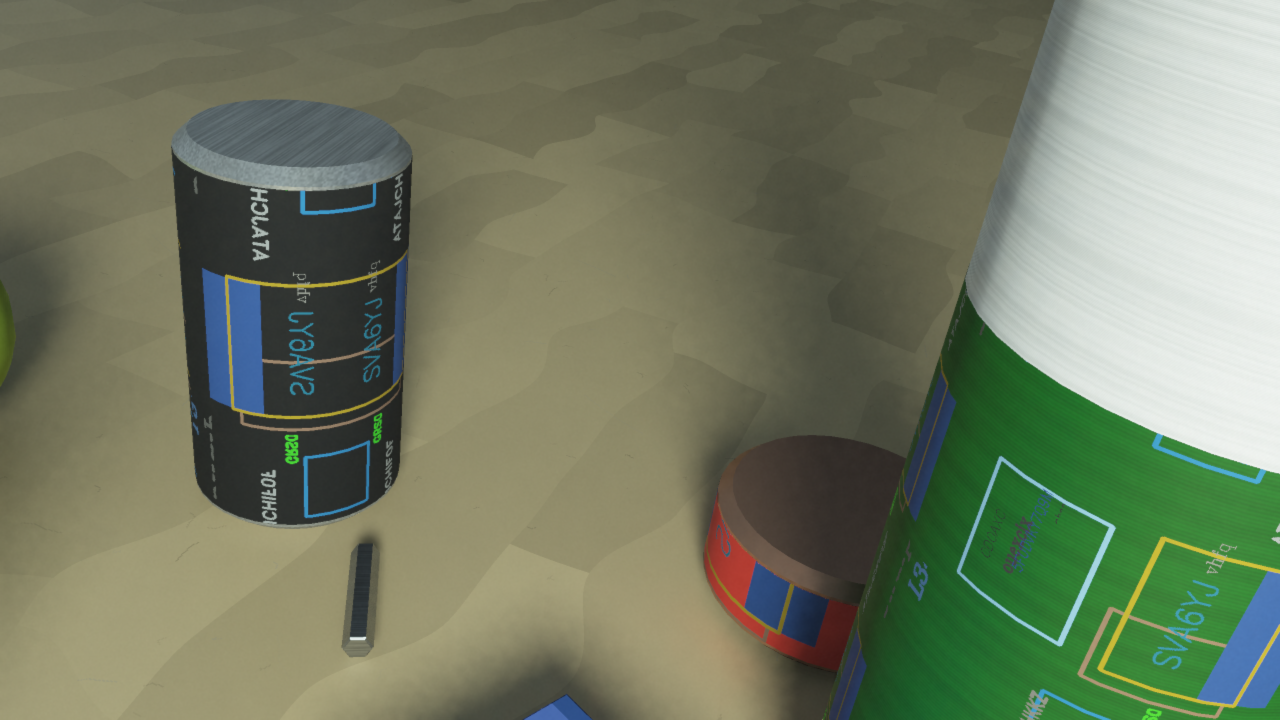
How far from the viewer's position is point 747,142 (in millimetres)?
771

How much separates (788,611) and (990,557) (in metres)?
0.137

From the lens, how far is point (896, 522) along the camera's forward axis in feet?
0.696

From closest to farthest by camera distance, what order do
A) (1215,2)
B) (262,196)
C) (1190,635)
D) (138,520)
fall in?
1. (1215,2)
2. (1190,635)
3. (262,196)
4. (138,520)

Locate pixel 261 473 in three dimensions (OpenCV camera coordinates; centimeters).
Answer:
(-11.5, 3.5, 32.7)

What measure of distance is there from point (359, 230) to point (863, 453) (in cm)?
18.1

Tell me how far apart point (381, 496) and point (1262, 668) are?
26.2 centimetres

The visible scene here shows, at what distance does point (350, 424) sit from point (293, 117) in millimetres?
93

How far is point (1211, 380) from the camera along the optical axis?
14.9 cm

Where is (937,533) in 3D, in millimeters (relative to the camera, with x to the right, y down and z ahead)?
(54, 31, 194)

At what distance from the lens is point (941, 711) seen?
0.198 meters

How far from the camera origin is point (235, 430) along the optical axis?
12.63 inches

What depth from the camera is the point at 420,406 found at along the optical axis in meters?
0.414

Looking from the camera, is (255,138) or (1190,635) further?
(255,138)

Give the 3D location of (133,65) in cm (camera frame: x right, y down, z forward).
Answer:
(-34.2, -19.9, 72.3)

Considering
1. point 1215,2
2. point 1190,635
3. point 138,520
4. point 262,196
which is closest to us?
point 1215,2

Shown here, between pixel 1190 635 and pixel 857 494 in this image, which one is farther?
pixel 857 494

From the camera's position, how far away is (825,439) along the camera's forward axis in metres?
0.369

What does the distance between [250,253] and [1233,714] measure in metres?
0.249

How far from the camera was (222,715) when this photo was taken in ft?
0.908

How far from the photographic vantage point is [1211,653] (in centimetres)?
16.6

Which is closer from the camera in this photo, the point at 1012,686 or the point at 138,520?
the point at 1012,686

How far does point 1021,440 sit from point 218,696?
217 mm
